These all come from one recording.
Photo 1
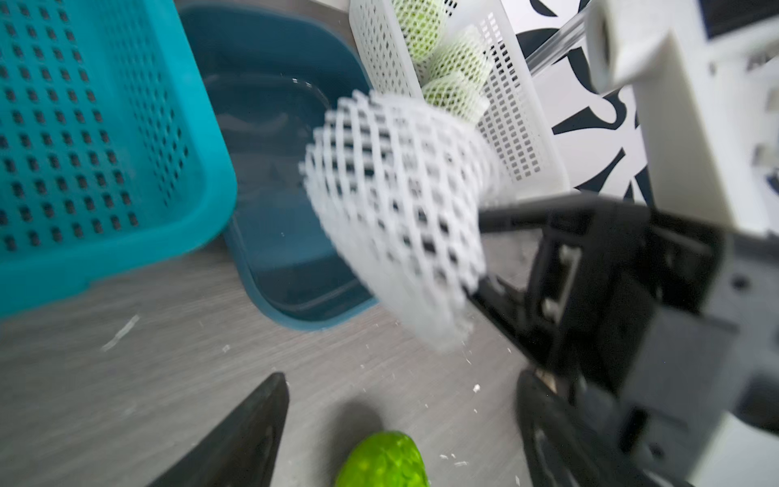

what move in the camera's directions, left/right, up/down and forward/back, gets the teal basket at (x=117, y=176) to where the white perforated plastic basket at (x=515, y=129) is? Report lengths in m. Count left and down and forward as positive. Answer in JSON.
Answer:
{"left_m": -0.39, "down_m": -0.11, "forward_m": 0.23}
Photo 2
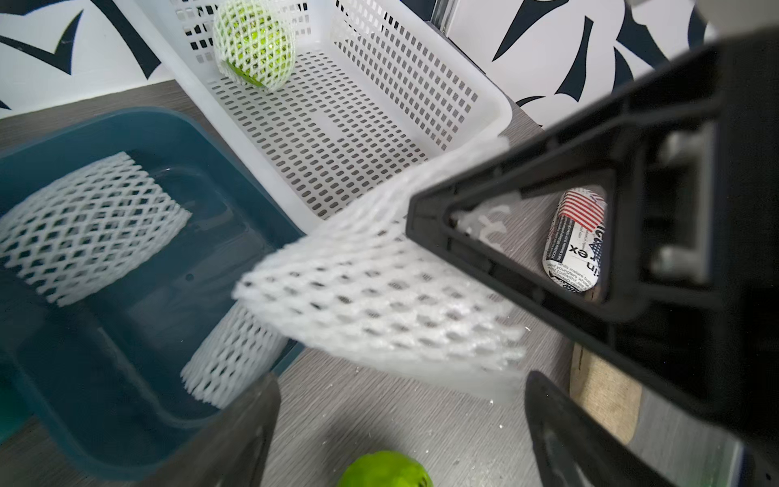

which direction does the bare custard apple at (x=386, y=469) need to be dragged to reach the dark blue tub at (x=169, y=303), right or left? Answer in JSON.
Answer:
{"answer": "left"}
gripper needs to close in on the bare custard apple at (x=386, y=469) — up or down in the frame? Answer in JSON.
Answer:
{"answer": "down"}
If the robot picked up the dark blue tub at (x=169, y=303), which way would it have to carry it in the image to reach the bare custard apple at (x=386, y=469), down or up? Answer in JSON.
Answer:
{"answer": "down"}
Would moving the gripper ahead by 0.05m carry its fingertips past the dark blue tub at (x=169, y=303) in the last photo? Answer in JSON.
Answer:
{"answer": false}
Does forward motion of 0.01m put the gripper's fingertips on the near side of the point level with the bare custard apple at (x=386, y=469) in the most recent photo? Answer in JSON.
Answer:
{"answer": true}
